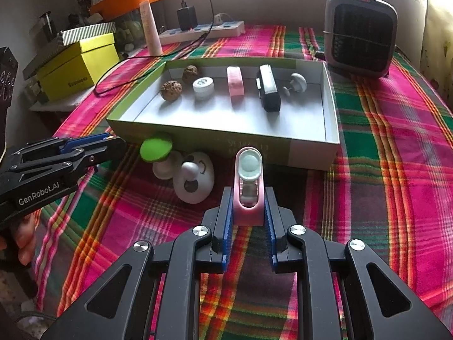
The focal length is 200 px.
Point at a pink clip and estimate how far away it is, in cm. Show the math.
Position in the image: (248, 185)
Endpoints: (233, 186), (263, 186)
Apparent size = 263 - 233 = 30 px
Actual size ~ 1.8 cm
Depth = focal length * actual size / apparent size = 200 * 1.8 / 30 = 12.0 cm
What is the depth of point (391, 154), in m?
0.16
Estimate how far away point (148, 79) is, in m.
0.25
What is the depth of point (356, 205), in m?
0.14
